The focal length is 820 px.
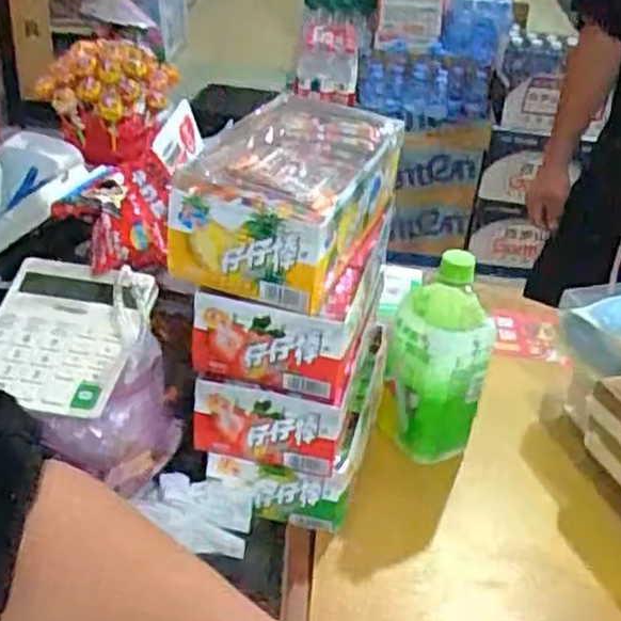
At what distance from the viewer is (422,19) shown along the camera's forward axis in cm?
225.7

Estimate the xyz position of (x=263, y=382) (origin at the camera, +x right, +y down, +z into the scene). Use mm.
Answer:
(-38, 58, 662)

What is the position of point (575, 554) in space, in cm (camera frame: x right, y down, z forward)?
(24.0, 22.1, 74.3)

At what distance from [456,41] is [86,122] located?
162.8 cm

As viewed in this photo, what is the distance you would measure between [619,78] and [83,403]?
1.576 meters

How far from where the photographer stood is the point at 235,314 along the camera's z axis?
2.099 feet

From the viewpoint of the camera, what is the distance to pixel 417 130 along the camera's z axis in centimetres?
230.5

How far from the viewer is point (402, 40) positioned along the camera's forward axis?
7.545 feet

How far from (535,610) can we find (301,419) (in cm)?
26.0

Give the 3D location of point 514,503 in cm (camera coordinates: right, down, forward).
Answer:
(19.8, 18.7, 79.7)

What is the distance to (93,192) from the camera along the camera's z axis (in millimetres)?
711

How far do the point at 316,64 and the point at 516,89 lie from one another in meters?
0.578

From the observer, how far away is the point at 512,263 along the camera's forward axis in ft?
8.412

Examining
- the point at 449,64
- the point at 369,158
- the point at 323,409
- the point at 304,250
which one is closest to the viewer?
the point at 304,250

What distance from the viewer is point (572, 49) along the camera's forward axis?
2.259 meters

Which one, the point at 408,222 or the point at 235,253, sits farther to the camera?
the point at 408,222

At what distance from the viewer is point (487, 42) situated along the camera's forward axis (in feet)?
7.626

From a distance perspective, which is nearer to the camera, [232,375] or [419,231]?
[232,375]

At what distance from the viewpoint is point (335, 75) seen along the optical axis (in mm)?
2244

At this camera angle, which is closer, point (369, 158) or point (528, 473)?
point (369, 158)

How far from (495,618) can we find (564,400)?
0.919ft

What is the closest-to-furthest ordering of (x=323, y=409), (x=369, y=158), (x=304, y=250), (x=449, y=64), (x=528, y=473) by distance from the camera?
(x=304, y=250)
(x=323, y=409)
(x=369, y=158)
(x=528, y=473)
(x=449, y=64)

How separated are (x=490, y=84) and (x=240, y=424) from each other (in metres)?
1.908
